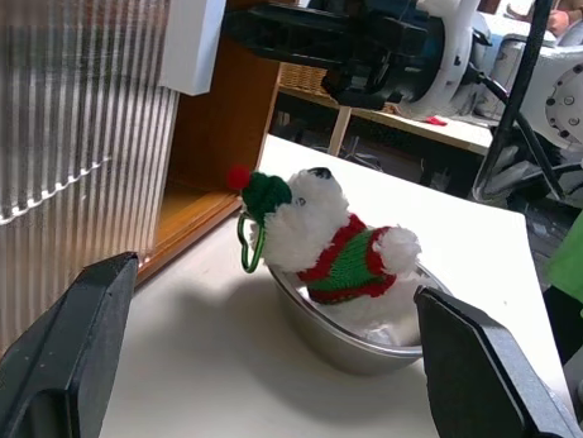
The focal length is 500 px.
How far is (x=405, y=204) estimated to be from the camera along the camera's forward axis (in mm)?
623

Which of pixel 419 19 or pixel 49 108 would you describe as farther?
pixel 419 19

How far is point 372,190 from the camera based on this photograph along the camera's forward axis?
0.639 m

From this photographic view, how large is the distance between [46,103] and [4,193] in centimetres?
3.7

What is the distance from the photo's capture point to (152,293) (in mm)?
328

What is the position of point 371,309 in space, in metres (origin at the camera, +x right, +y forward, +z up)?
(0.052, 0.330, -0.060)

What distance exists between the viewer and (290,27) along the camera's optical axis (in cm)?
26.6

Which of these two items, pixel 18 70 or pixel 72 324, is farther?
pixel 18 70

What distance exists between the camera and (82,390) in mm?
66

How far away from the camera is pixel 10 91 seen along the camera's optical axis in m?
0.165

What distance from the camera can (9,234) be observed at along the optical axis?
0.187 m

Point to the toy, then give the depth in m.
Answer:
(330, 241), 0.317 m

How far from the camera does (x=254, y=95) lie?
1.358ft

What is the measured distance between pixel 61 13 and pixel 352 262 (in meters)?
0.211

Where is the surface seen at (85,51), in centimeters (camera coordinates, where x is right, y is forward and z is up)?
(-8.1, 19.2, 6.6)

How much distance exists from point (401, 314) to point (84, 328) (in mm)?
287

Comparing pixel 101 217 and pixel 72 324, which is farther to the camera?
pixel 101 217

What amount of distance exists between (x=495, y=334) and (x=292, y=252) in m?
0.230
